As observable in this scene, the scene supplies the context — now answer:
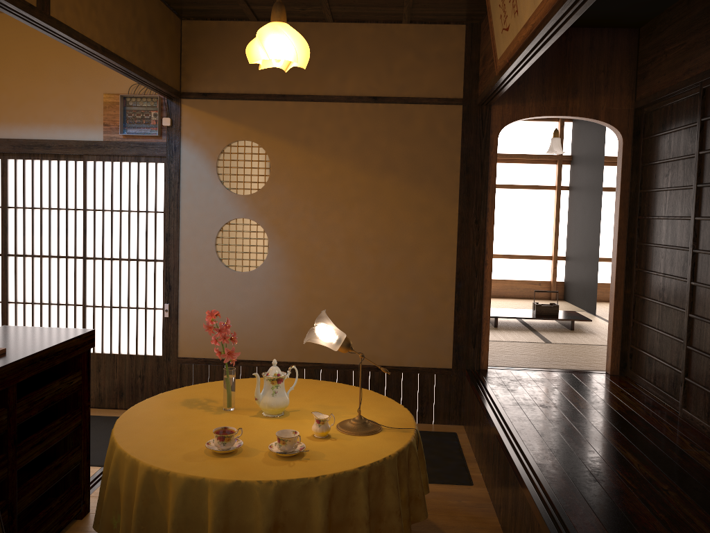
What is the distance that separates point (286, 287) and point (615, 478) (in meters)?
2.70

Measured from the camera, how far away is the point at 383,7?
4.30 metres

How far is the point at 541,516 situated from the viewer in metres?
2.44

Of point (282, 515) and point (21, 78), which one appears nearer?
point (282, 515)

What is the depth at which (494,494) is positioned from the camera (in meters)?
3.43

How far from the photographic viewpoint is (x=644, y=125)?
177 inches

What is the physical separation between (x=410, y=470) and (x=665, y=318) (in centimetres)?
246

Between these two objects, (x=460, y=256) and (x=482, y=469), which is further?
(x=460, y=256)

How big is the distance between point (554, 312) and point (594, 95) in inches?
112

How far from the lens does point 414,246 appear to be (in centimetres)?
469

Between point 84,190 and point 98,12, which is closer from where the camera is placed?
point 98,12

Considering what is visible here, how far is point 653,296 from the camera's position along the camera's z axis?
14.1 feet

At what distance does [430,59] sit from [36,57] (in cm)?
303

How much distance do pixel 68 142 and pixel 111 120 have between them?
1.24ft

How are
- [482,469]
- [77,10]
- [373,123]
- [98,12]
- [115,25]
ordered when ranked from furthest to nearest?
[373,123], [482,469], [115,25], [98,12], [77,10]

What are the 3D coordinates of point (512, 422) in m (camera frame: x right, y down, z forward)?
(0.90, 1.00, 3.52)

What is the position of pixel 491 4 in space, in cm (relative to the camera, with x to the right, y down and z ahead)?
(80, -143, 360)

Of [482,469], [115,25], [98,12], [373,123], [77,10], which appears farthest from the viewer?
[373,123]

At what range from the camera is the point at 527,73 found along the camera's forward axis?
4.57m

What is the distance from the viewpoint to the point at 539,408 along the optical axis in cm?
381

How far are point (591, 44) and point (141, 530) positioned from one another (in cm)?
425

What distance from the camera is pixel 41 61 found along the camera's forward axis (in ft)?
15.6

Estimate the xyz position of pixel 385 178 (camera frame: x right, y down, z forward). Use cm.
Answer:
(23, -53, 467)
